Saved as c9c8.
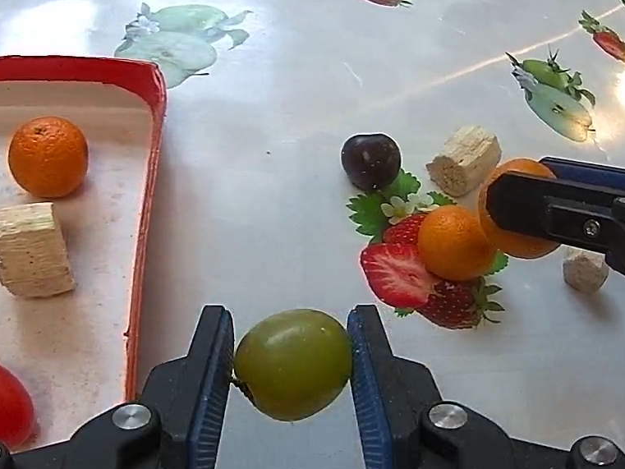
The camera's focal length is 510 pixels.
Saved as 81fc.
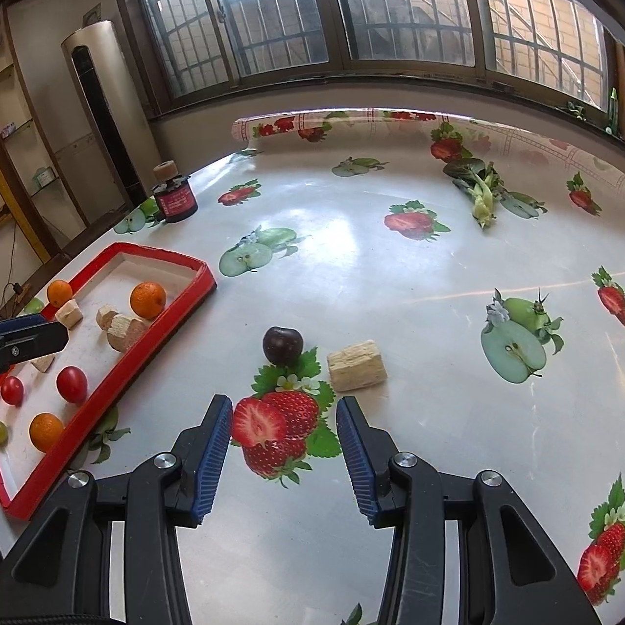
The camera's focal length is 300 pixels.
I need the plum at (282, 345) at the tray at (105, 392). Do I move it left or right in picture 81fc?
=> left
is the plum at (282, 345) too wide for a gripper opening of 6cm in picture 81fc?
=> nope
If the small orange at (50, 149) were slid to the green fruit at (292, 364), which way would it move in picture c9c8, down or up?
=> down
